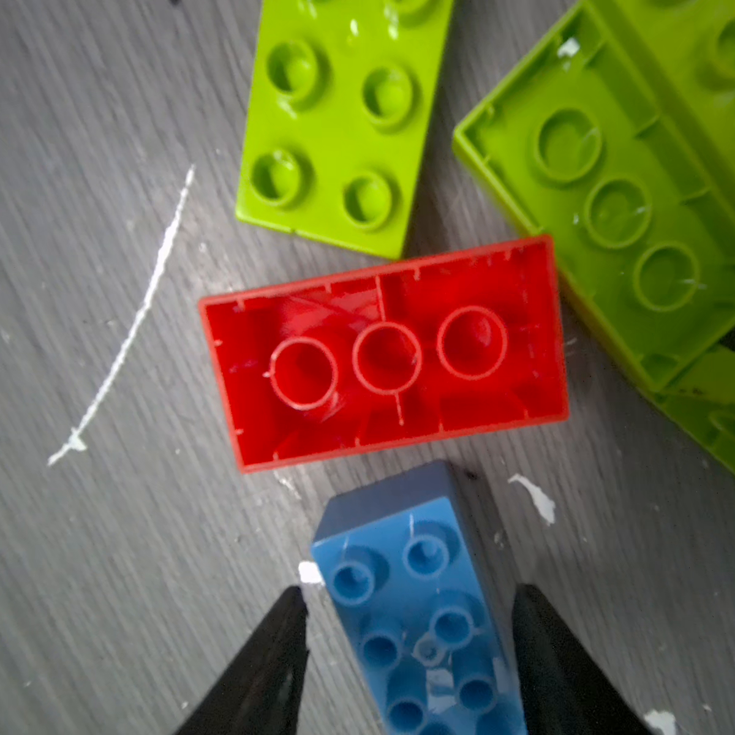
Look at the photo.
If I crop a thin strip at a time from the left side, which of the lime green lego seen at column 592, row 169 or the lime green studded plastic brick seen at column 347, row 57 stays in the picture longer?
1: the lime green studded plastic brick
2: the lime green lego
2: the lime green lego

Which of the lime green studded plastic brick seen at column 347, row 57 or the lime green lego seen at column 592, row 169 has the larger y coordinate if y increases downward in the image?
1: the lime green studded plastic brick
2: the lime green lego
2: the lime green lego

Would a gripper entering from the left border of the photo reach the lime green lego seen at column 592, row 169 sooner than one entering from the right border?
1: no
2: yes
1: no

